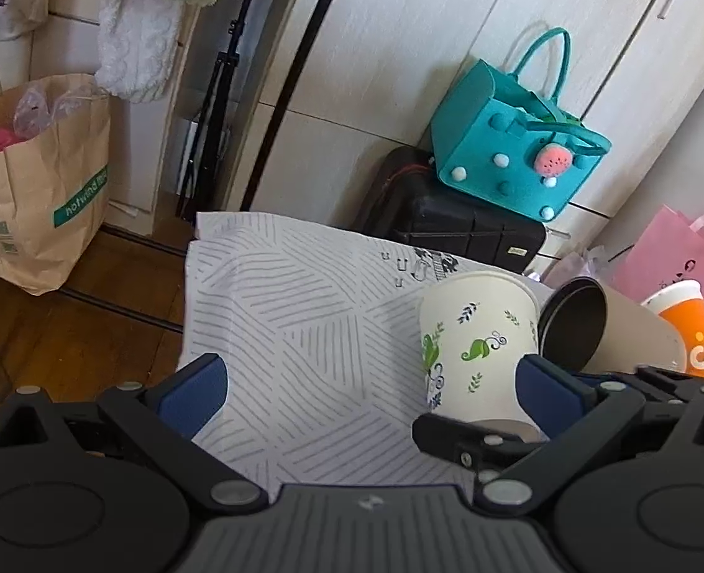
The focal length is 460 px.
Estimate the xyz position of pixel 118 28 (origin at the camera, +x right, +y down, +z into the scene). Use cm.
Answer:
(-40.6, -42.8, 62.8)

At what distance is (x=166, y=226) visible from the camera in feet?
3.979

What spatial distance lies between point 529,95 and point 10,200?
3.131 feet

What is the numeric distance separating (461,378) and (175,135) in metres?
1.063

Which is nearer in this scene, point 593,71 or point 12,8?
point 12,8

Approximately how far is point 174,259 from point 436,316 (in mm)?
1048

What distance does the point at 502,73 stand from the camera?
78.3 cm

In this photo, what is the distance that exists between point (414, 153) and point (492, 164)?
0.592 ft

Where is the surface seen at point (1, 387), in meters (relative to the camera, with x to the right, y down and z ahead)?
(-0.701, 0.219, 0.715)

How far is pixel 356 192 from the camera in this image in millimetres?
1027

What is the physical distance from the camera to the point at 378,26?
755 mm

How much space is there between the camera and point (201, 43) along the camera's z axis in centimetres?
92.7

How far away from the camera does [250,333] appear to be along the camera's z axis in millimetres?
226

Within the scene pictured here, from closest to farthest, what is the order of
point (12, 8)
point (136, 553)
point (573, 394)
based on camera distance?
point (136, 553)
point (573, 394)
point (12, 8)

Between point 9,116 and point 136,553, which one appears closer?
point 136,553

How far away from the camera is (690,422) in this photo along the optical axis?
0.237ft

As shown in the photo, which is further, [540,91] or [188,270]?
[540,91]

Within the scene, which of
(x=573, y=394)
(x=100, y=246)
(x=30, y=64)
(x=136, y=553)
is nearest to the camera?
(x=136, y=553)

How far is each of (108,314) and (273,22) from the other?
725 mm

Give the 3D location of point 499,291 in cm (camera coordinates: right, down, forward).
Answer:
(7.5, 0.3, 22.9)

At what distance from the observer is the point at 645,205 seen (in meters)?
1.136

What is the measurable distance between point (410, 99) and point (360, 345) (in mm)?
752

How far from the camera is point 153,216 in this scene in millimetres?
1128
